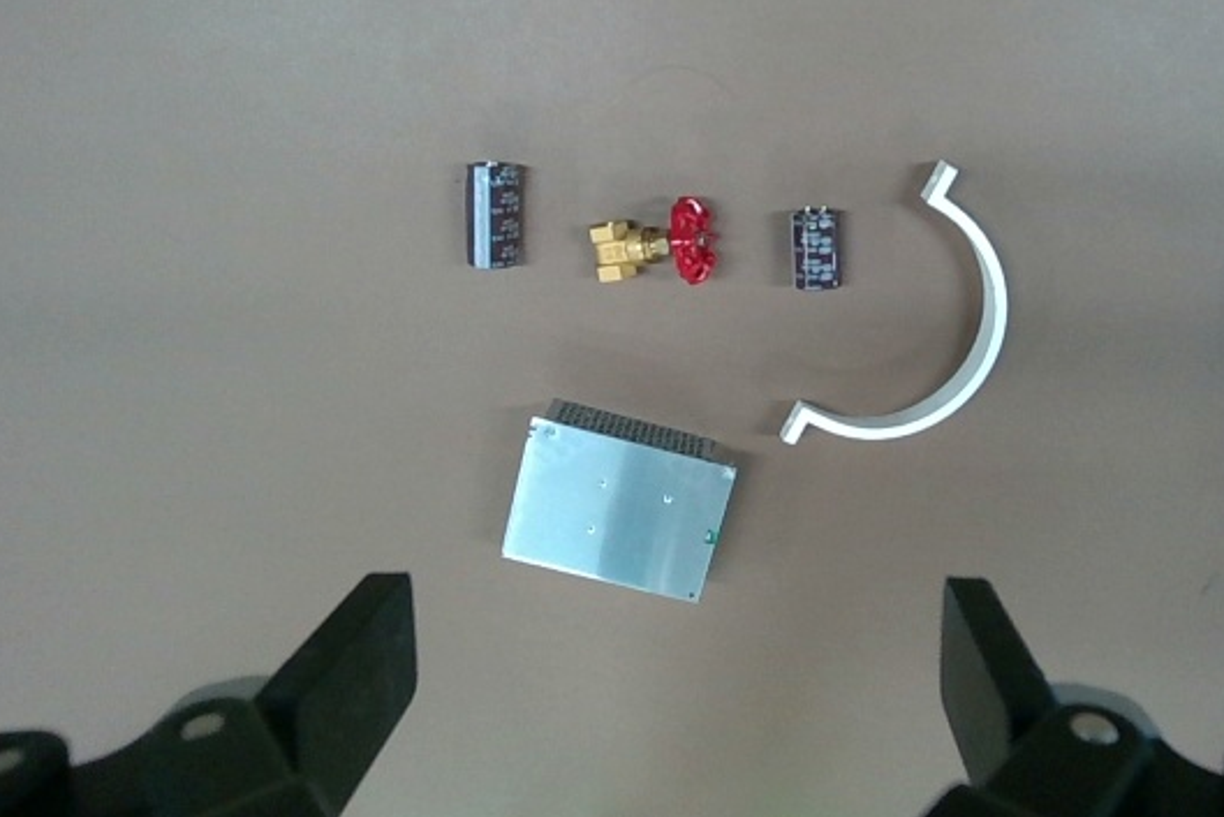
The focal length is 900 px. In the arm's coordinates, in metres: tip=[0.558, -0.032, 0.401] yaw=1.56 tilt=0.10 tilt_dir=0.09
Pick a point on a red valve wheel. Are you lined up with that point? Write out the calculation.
Red valve wheel: pixel (692, 237)
Spot straight below the gripper: (710, 275)
Offset right in the image ~ -0.009 m
Offset up in the image ~ 0.024 m
Image right, in the arm's axes = (cos(yaw), sin(yaw)) = (cos(1.56), sin(1.56)) = (0.011, 1.000)
Image up, in the arm's axes = (-sin(yaw), cos(yaw)) = (-1.000, 0.011)
Move = offset right * image right + offset up * image up = -0.009 * (0.011, 1.000) + 0.024 * (-1.000, 0.011) = (-0.024, -0.009) m
New position = tip + move = (0.558, -0.032) + (-0.024, -0.009) = (0.534, -0.041) m
Length of the move = sqrt((-0.024)**2 + (-0.009)**2) = 0.026 m
Lined up (within 0.02 m)? 0.026 >= 0.02, so no
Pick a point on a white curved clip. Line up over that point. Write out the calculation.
White curved clip: pixel (961, 387)
Spot straight below the gripper: (710, 275)
Offset right in the image ~ 0.156 m
Offset up in the image ~ -0.077 m
Image right, in the arm's axes = (cos(yaw), sin(yaw)) = (cos(1.56), sin(1.56)) = (0.011, 1.000)
Image up, in the arm's axes = (-sin(yaw), cos(yaw)) = (-1.000, 0.011)
Move = offset right * image right + offset up * image up = 0.156 * (0.011, 1.000) + (-0.077) * (-1.000, 0.011) = (0.079, 0.155) m
New position = tip + move = (0.558, -0.032) + (0.079, 0.155) = (0.637, 0.123) m
Length of the move = sqrt(0.079**2 + 0.155**2) = 0.174 m
Lined up before the move (within 0.02 m)? 0.174 >= 0.02, so no
